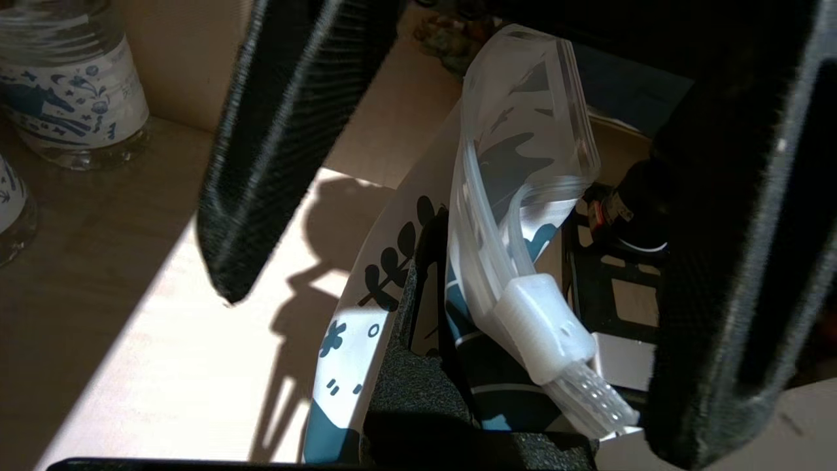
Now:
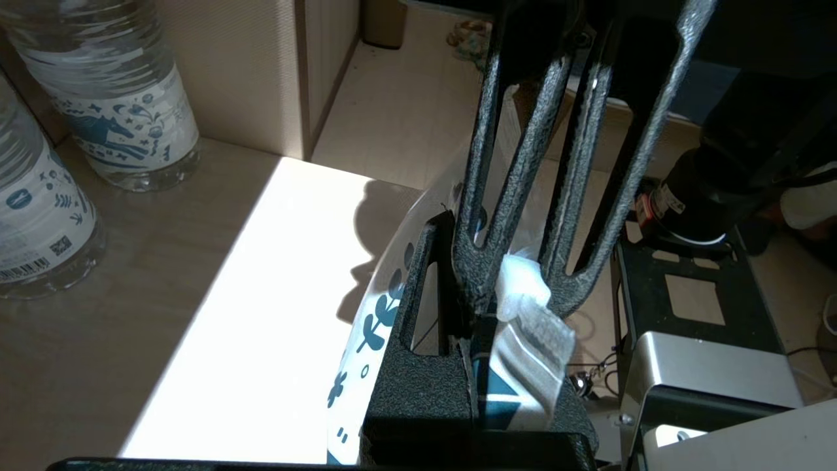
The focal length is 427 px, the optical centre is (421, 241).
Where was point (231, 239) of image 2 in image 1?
[181, 226]
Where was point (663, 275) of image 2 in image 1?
[609, 279]
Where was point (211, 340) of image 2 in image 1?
[155, 332]
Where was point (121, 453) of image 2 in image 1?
[47, 453]
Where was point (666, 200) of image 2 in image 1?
[616, 208]
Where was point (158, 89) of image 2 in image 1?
[104, 62]
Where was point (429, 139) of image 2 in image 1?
[391, 132]
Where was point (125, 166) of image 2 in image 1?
[63, 142]
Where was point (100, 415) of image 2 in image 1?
[23, 412]
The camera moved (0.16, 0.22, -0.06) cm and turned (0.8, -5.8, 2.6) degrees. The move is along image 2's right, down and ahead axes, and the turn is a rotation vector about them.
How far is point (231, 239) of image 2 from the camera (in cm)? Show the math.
Same point in image 1: (181, 226)
Lens distortion: small
With the camera's turn undone = (181, 226) rotated by (-0.8, 5.8, -2.6) degrees = (235, 242)
Shift in x = 235 - 231 = 4 px, too small to triangulate
Depth: about 28.3 cm
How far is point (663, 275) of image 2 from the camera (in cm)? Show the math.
Same point in image 1: (609, 279)
Lens distortion: small
With the camera's turn undone = (609, 279) rotated by (-0.8, 5.8, -2.6) degrees = (665, 277)
Shift in x = 665 - 663 = 2 px, too small to triangulate
Depth: about 45.9 cm
